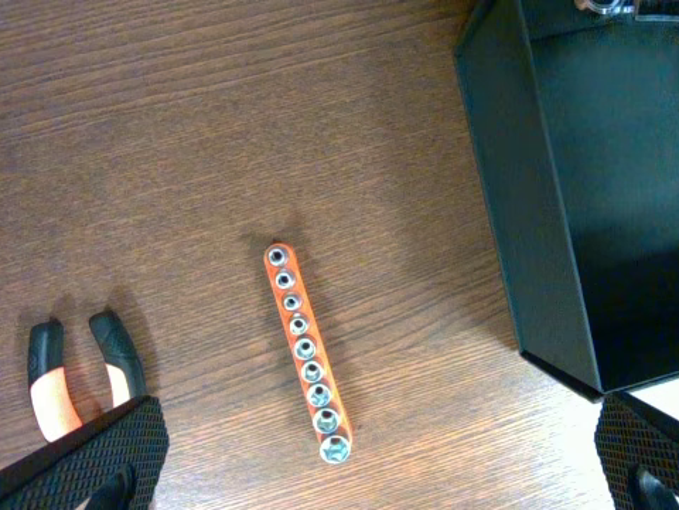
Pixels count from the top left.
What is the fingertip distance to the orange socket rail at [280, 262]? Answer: 158 mm.
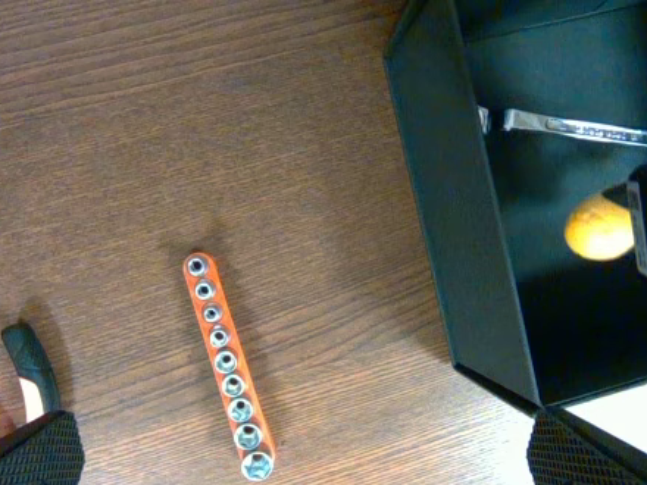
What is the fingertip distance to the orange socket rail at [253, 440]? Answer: 158 mm.
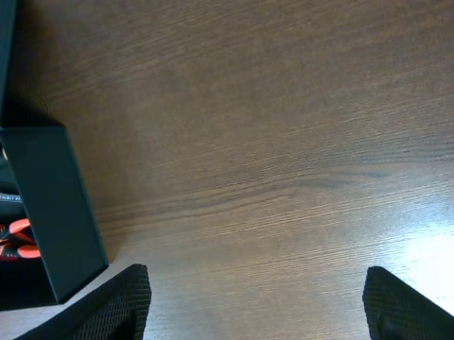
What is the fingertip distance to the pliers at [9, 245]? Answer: 412 mm.
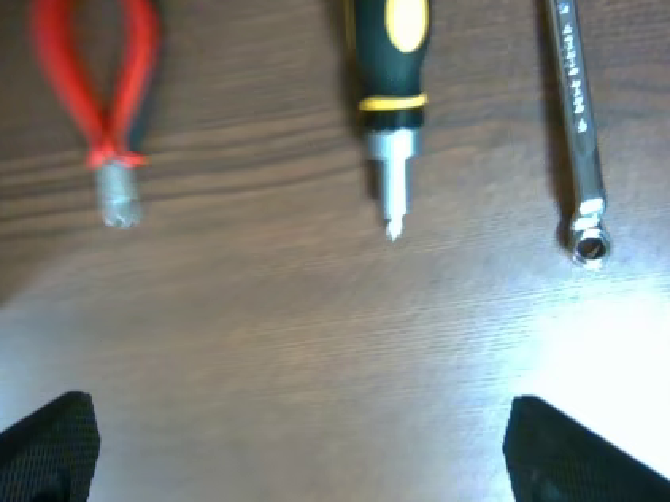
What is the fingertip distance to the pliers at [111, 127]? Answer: 163 mm.
